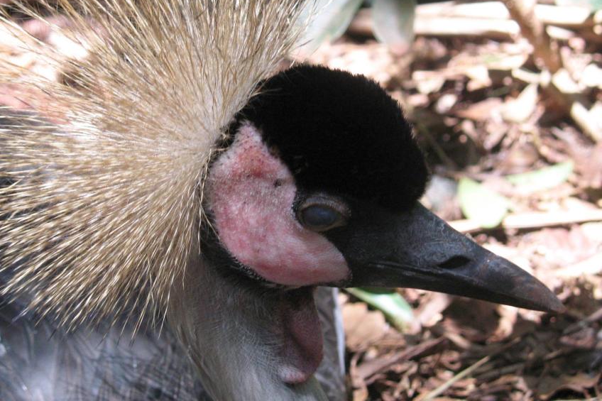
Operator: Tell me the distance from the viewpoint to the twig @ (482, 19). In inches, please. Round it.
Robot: ~27 in
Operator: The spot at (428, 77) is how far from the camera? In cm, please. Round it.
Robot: ~70 cm
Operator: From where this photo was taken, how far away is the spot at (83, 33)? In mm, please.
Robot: ~417 mm
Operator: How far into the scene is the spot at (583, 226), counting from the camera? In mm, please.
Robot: ~574 mm
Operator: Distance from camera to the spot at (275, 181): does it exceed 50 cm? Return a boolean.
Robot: false
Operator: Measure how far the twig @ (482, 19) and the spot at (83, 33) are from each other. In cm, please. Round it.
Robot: ~34 cm
